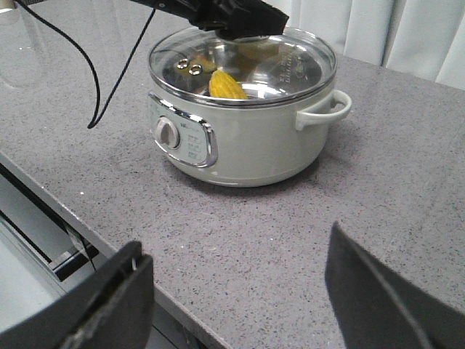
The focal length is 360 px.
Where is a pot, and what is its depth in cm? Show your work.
Pixel: (256, 141)
Opposite edges: (149, 107), (350, 107)
Size in the image = 350 - 149 = 201 px
Real size: about 23.5 cm
Distance = focal length * real size / size in the image = 360 * 23.5 / 201 = 42.1 cm
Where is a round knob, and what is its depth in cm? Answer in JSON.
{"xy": [167, 134], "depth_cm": 42.1}
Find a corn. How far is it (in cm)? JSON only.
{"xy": [223, 85], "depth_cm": 49.7}
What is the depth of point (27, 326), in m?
0.07
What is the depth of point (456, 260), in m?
0.39
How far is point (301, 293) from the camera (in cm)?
35.9
